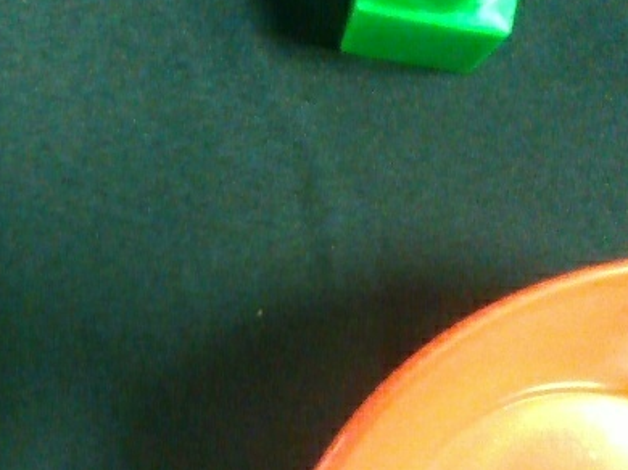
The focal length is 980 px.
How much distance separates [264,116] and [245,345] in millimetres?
54

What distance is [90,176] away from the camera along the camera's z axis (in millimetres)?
227

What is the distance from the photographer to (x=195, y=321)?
0.227 m

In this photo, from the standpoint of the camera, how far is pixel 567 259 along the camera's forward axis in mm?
232

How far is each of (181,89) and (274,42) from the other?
2.4 centimetres

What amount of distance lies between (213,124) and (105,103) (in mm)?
26

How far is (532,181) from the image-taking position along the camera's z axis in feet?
0.762

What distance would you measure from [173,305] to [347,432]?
0.077 meters

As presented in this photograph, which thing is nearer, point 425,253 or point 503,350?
point 503,350

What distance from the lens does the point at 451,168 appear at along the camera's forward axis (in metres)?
0.231

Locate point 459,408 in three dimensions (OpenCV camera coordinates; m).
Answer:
(0.032, 0.038, 0.217)

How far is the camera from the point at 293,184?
0.752ft

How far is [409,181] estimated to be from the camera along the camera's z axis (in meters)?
0.231

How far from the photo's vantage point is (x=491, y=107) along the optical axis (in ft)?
0.761

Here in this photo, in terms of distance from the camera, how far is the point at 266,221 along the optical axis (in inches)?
9.01

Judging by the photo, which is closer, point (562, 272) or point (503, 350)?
point (503, 350)

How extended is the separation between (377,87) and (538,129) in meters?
0.039

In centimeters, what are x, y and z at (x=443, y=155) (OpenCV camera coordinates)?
(3.0, -1.9, 23.1)

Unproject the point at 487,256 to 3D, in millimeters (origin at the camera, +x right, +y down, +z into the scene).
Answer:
(40, 5, 231)
